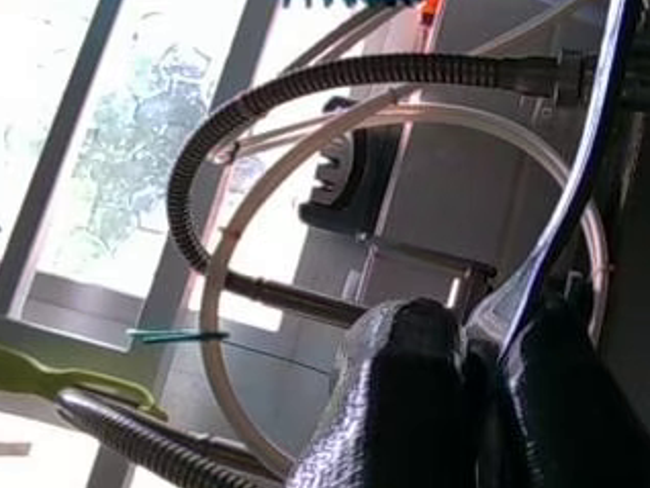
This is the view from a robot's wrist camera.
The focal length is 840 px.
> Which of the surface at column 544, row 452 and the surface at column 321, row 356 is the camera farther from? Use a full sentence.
Checking the surface at column 544, row 452 against the surface at column 321, row 356, the farther from the camera turns out to be the surface at column 321, row 356.
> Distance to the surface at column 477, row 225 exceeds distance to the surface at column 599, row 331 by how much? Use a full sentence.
Relative to the surface at column 599, row 331, the surface at column 477, row 225 is further back by 9.4cm.
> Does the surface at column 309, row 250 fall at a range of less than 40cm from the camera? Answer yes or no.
No.
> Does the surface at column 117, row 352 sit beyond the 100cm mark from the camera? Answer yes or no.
No.
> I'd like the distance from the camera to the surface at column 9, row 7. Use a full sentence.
The surface at column 9, row 7 appears at a camera distance of 62.1cm.
